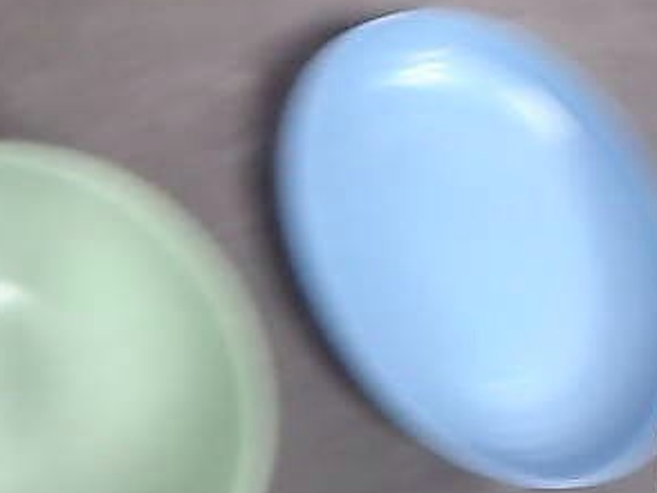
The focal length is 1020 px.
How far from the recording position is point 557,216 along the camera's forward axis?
45.6 centimetres

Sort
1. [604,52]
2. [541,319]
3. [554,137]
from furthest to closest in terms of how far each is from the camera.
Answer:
1. [604,52]
2. [554,137]
3. [541,319]

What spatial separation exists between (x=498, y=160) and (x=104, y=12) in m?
0.18

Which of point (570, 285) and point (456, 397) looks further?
point (570, 285)

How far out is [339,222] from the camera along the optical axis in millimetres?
393

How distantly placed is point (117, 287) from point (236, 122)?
102mm

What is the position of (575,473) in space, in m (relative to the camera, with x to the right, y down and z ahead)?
(0.092, 0.085, 0.393)

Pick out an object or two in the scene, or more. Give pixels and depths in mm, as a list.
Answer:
- blue plate (480, 240): 431 mm

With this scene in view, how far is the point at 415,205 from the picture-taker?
420 mm

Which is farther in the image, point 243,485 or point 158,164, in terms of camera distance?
point 158,164

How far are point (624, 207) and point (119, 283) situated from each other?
0.25m

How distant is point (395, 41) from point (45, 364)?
204mm

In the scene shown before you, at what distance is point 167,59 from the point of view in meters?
0.39

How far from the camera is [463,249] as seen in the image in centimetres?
42.4

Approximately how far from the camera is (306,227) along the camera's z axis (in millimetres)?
373

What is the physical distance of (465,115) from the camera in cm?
45.2

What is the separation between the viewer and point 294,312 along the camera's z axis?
0.38 meters

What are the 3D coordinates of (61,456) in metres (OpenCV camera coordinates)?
(-0.081, 0.064, 0.311)
